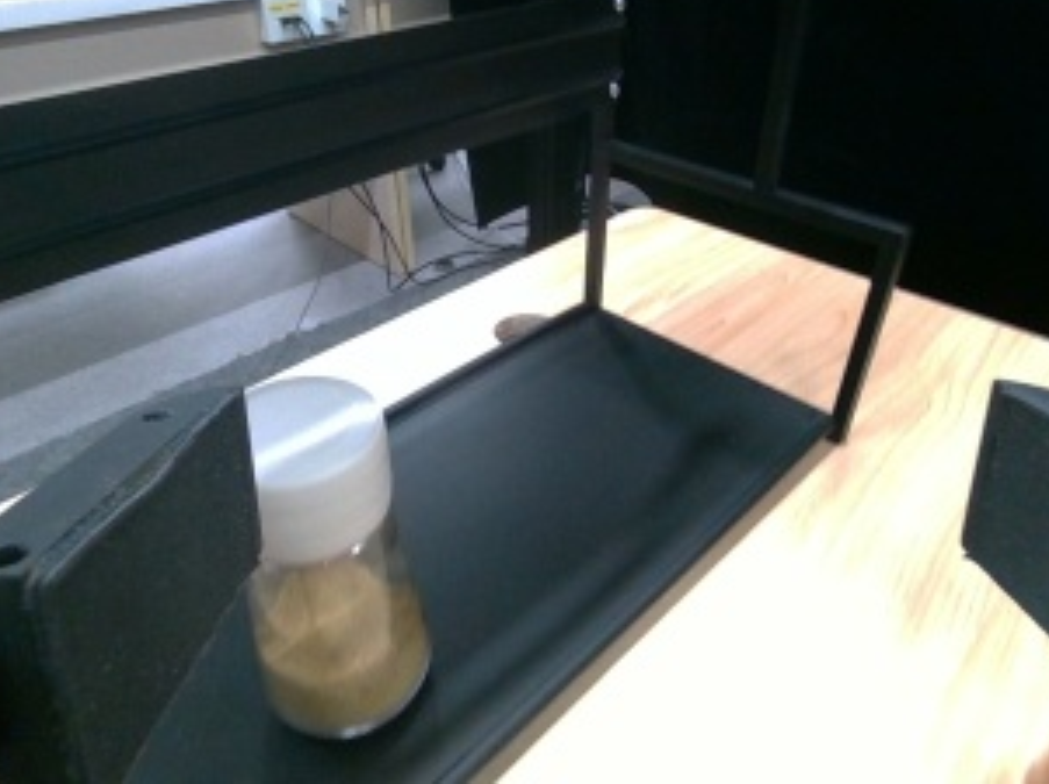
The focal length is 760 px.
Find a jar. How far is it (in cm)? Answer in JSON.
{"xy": [332, 597], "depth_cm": 24.8}
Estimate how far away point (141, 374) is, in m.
1.651
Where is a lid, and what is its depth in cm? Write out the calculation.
Pixel: (318, 430)
Endpoints: (312, 376), (331, 556)
Apparent size = sqrt((331 - 312)**2 + (556 - 376)**2) = 181 px
Actual size ~ 6.0 cm
Depth = focal length * actual size / apparent size = 760 * 6.0 / 181 = 25.2 cm
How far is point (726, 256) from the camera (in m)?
0.668
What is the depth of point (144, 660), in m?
0.070
